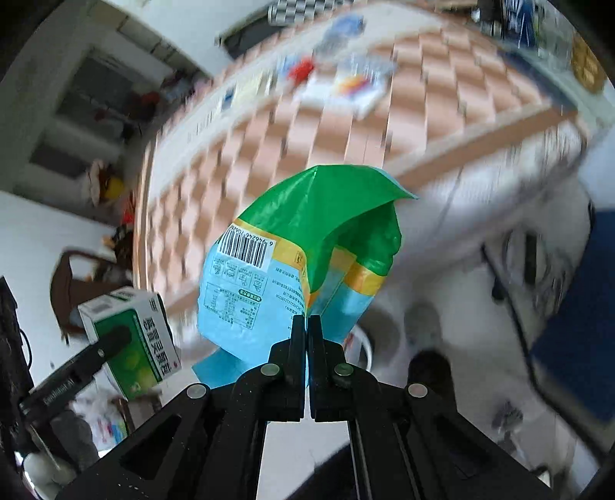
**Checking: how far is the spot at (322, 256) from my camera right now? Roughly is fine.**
5 inches or so.

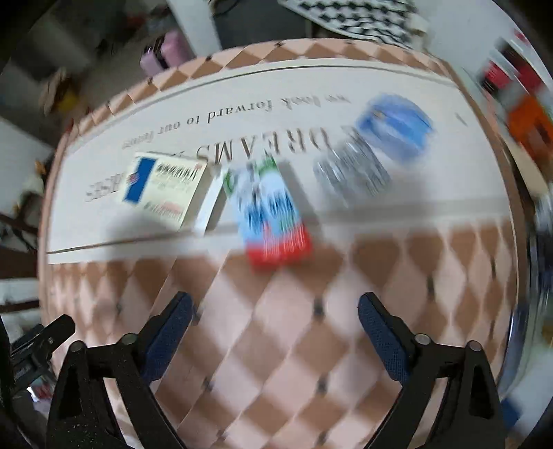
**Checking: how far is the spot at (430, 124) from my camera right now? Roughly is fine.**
7 inches or so.

